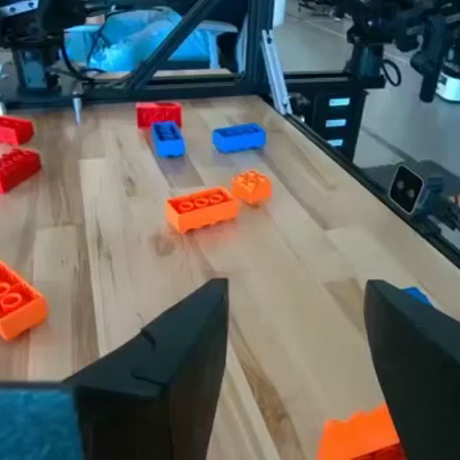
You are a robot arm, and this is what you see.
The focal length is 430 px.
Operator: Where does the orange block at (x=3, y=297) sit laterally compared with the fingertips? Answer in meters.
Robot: left: 0.195 meters
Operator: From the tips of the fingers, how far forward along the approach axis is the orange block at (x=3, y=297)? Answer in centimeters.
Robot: around 16.6 centimeters
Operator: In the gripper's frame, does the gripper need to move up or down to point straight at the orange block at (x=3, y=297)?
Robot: down
